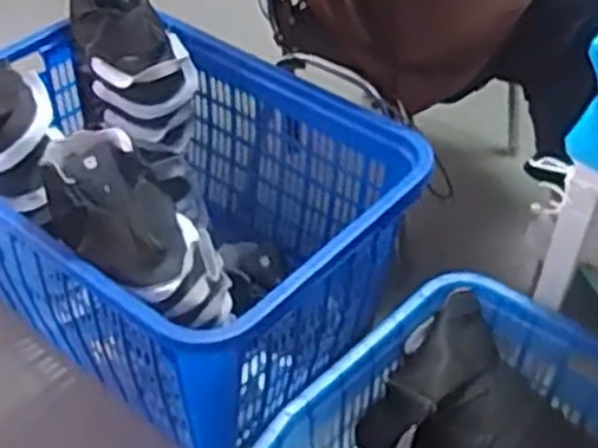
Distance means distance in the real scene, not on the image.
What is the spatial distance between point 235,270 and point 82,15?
0.56 meters

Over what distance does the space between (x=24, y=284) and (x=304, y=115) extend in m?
0.61

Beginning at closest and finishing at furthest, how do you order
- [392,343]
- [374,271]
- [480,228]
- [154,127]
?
1. [392,343]
2. [374,271]
3. [154,127]
4. [480,228]

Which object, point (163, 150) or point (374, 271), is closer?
point (374, 271)

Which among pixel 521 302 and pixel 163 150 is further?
pixel 163 150

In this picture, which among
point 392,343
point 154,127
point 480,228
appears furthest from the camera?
point 480,228

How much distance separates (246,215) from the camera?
1.79m

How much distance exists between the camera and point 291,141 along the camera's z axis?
5.461 ft

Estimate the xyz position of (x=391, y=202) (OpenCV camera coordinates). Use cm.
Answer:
(14.3, -3.3, 133.4)

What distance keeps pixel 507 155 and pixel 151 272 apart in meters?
1.13

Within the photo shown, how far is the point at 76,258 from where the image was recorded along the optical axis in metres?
1.23

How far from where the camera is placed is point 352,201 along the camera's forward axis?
1623mm

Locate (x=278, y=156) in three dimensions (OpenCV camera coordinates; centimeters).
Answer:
(-4.1, -13.4, 171.3)

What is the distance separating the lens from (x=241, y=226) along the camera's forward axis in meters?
1.79

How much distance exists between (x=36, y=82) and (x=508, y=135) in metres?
1.10

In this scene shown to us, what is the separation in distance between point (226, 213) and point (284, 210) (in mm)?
148

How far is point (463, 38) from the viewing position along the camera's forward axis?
147.0cm

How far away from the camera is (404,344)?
3.966 feet

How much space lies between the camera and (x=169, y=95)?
5.393 ft

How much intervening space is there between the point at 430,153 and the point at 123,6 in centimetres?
62.2

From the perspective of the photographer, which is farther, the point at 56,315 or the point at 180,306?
the point at 56,315

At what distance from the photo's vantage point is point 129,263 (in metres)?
1.19

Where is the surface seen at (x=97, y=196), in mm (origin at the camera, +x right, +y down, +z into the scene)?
(-294, -40, 1242)
